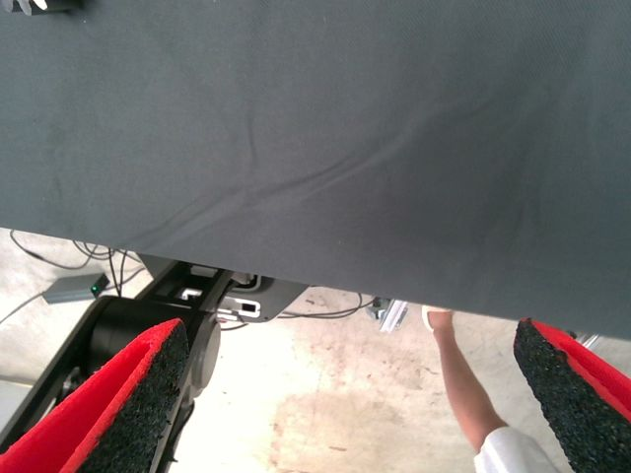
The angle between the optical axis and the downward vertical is 33°.
